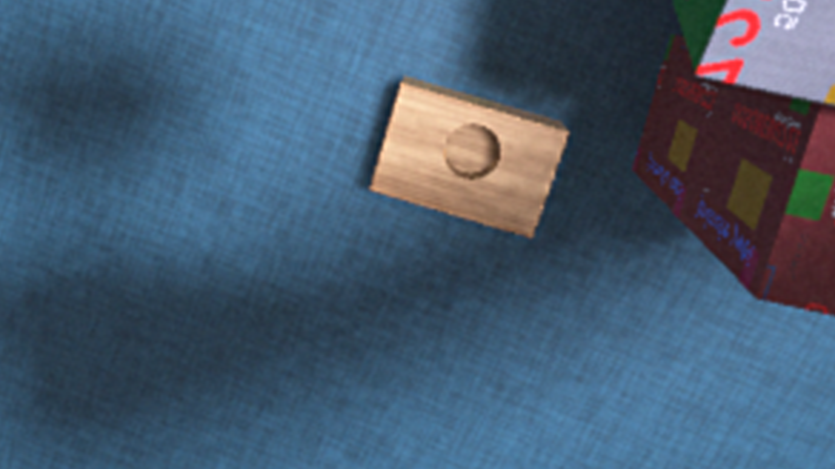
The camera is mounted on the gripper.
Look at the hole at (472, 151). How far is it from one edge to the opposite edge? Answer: 22mm.
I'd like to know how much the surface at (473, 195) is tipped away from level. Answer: 1°.
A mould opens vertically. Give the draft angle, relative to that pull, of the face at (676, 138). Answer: 0°.
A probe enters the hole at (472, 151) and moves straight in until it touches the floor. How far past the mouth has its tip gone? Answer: 13mm.
